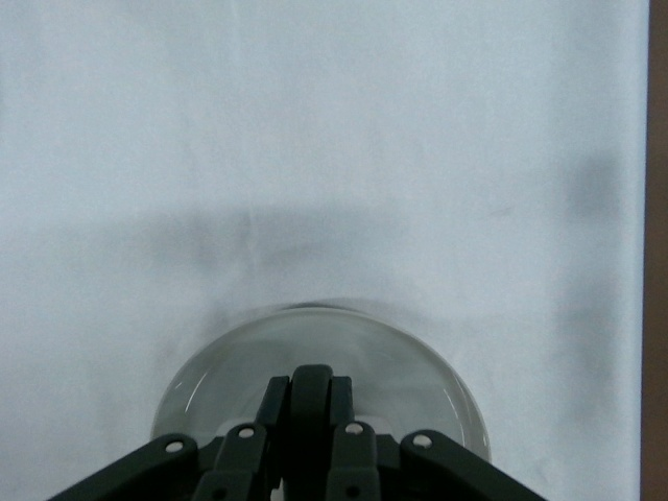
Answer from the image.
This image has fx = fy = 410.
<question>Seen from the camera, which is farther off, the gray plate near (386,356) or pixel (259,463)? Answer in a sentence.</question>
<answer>It's the gray plate near (386,356).</answer>
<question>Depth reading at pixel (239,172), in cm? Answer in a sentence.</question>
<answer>That's 21.0cm.</answer>
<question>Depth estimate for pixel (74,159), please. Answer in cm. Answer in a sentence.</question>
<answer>It's roughly 21.3cm from the lens.</answer>
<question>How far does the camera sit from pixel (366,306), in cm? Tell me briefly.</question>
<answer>Roughly 21.7cm.</answer>
